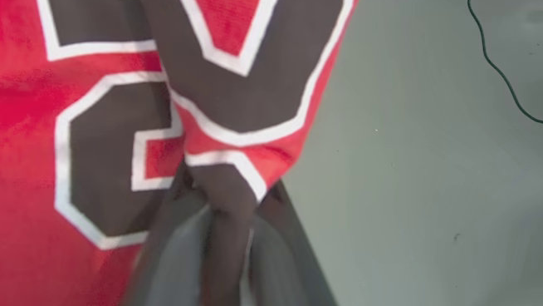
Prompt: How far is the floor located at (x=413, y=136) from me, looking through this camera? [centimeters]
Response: The camera is 87.0 centimeters from the floor located at (x=413, y=136).

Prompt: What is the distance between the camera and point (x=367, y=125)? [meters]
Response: It's about 0.812 meters away.

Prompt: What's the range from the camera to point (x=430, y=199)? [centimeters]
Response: Looks like 87.3 centimeters.

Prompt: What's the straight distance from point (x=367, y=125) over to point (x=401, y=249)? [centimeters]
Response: Roughly 23.5 centimeters.

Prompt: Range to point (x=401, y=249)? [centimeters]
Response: The depth is 82.3 centimeters.

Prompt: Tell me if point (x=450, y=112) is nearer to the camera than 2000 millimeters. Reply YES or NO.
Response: YES

